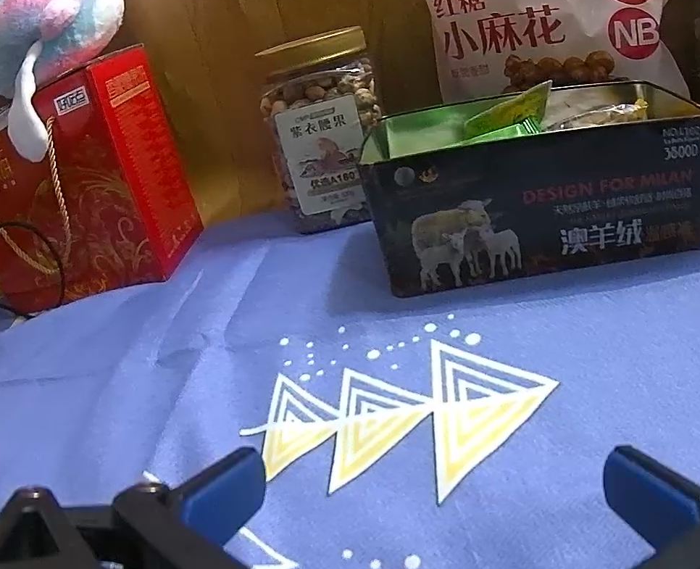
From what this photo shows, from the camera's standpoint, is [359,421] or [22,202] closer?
[359,421]

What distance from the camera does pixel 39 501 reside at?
0.277 ft

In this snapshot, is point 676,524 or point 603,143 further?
point 603,143

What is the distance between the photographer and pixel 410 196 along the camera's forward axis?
285 mm

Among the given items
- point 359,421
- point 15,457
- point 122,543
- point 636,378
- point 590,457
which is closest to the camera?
point 122,543

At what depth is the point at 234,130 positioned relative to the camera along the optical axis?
0.501m

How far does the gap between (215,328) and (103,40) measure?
11.21 inches

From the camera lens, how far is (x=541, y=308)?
0.890 feet

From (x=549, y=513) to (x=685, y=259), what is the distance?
186mm

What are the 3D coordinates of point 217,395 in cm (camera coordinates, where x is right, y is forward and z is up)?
(-7.3, 28.2, -5.8)

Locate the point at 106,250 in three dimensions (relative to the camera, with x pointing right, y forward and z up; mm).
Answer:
(-216, 441, 32)

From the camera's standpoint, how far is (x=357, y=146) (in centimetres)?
39.9

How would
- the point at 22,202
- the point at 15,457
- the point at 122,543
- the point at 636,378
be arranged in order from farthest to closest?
the point at 22,202
the point at 15,457
the point at 636,378
the point at 122,543

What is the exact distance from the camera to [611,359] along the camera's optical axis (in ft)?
0.741

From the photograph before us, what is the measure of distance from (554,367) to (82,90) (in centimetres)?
40.0

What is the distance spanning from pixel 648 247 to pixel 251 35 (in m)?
0.379

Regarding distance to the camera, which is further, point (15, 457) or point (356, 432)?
point (15, 457)

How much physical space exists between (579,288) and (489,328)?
0.058 meters

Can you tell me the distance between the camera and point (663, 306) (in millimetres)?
243

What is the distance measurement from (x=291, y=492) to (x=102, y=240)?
32.0cm

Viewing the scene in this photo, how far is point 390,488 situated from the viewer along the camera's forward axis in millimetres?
205

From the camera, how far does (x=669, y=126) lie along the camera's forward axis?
0.802 feet

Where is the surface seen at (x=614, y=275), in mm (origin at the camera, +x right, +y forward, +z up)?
(147, 276, 7)
